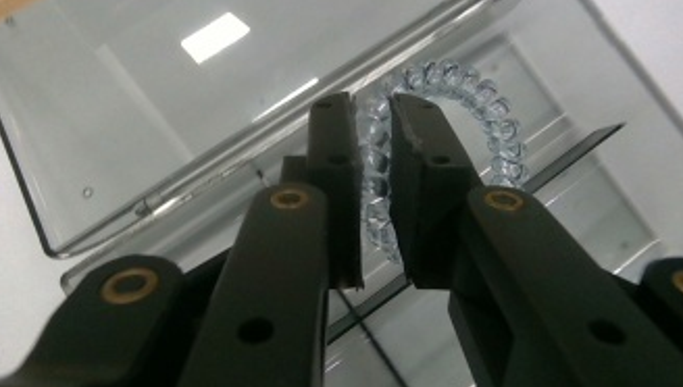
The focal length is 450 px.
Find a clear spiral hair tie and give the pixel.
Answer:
(452, 119)

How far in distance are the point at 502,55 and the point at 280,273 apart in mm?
162

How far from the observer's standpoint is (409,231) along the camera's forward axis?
0.093 m

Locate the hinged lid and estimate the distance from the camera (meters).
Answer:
(211,61), 0.177 meters

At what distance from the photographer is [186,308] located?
0.066m

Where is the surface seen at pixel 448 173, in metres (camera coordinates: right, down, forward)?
(0.020, -0.004, 0.084)

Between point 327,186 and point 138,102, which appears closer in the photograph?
point 327,186

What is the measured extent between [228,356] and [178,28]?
6.36 inches

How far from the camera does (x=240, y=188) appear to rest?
0.568 ft

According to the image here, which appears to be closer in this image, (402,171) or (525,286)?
(525,286)

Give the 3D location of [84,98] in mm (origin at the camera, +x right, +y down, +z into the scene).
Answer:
(-98, -36, 171)

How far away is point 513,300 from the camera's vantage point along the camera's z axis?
63 millimetres

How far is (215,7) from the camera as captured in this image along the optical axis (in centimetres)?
18.0

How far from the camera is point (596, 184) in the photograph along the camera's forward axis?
186 mm

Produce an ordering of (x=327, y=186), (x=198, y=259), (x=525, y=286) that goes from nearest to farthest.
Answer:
(x=525, y=286) < (x=327, y=186) < (x=198, y=259)

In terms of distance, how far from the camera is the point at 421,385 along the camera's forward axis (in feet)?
0.561

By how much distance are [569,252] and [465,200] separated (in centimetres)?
2.1

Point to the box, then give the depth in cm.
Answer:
[629, 186], 18.6 cm

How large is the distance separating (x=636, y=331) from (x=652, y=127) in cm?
17.4

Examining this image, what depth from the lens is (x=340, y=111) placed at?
0.105 meters
